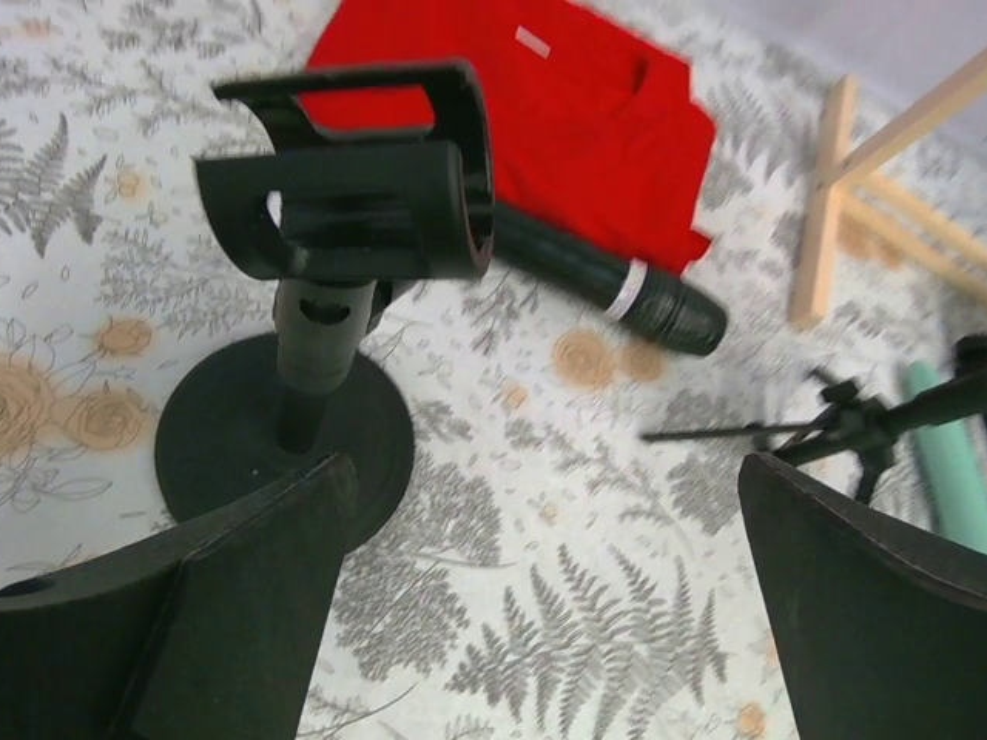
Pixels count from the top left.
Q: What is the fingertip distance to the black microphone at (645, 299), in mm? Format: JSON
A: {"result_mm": 247}
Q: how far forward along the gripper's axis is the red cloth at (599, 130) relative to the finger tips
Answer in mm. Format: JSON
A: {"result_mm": 315}
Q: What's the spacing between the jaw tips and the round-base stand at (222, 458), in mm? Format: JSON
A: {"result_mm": 197}
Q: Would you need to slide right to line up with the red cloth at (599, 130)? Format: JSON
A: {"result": true}
